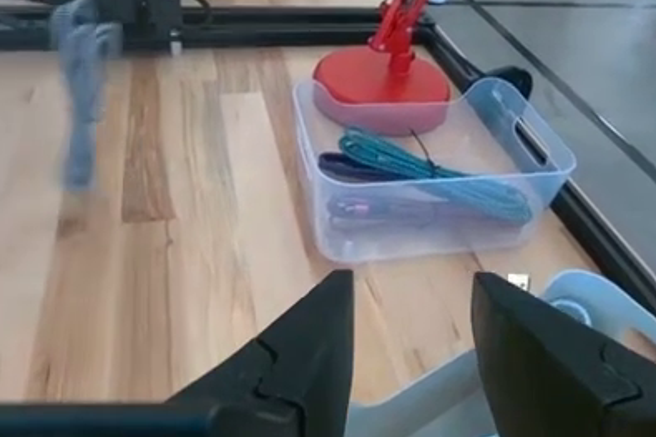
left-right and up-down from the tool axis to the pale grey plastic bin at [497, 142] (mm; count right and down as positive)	108, 65
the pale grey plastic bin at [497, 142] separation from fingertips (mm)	393
